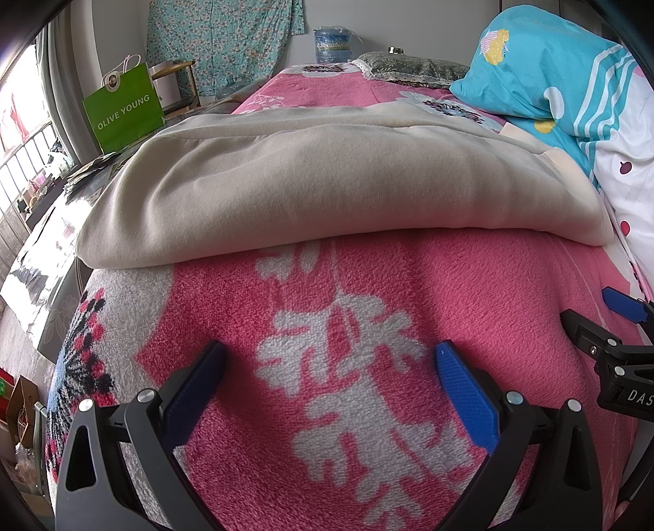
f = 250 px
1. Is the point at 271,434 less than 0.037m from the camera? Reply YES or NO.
NO
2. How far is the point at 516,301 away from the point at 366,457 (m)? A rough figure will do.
Approximately 0.11m
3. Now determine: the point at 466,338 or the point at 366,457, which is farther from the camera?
The point at 466,338
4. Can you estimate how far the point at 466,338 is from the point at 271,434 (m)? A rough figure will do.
Approximately 0.09m
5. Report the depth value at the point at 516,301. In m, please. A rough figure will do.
Approximately 0.11m
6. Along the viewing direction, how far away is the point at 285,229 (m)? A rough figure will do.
Approximately 0.11m
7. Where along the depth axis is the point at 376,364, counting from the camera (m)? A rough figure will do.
Approximately 0.10m
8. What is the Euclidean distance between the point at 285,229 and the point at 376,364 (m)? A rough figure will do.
Approximately 0.07m
